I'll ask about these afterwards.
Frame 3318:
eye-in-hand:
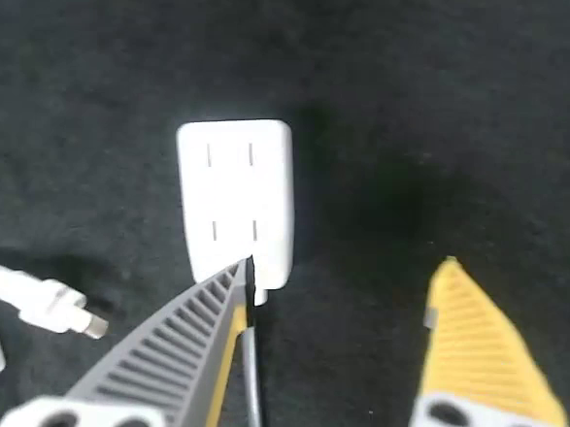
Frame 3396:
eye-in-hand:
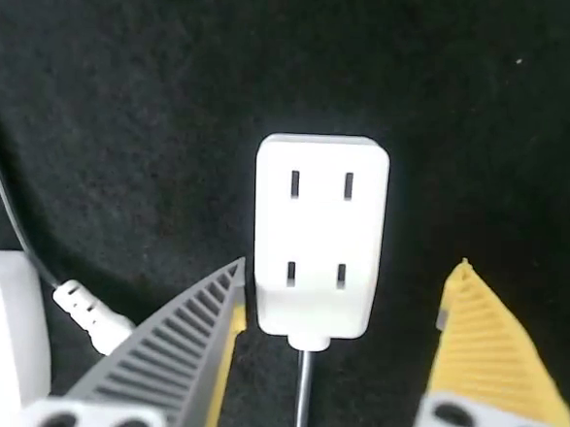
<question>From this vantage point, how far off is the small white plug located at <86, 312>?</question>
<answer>122 mm</answer>
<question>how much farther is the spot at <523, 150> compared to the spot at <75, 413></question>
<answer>48 mm</answer>
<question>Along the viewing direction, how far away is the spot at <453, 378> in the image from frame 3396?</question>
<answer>85 mm</answer>
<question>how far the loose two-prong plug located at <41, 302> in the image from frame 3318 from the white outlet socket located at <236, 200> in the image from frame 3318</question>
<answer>74 mm</answer>
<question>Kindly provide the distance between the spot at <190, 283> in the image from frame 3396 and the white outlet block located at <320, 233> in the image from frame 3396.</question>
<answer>47 mm</answer>
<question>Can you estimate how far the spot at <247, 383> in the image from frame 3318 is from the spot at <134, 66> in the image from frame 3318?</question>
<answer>116 mm</answer>
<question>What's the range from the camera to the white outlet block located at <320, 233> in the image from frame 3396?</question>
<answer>107 mm</answer>
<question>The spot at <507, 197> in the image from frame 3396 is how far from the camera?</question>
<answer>122 mm</answer>
